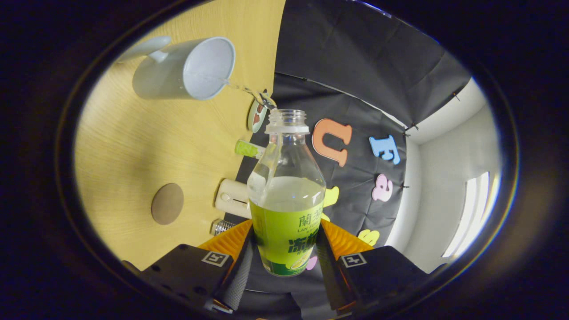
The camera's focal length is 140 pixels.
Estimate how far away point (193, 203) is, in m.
0.369
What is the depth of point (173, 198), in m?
0.240
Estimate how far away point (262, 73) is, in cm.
53.9
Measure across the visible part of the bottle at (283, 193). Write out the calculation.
True span ~ 5.6 cm
Edges: (249, 193), (325, 193)
Apparent span = 325 - 249 = 76 px
